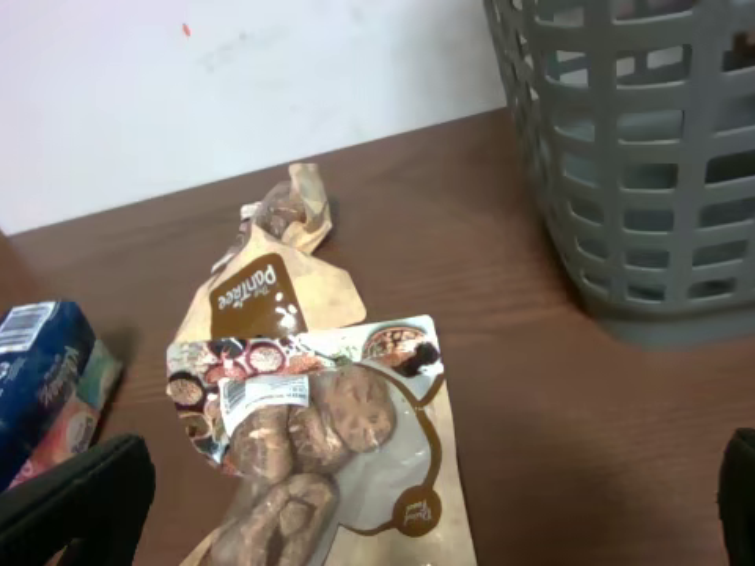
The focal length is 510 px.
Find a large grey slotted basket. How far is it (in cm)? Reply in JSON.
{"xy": [707, 140], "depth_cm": 18.3}
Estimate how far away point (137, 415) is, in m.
0.354
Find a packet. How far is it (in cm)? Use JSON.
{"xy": [324, 423], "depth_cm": 25.8}
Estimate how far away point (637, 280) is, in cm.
24.9
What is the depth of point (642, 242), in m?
0.228
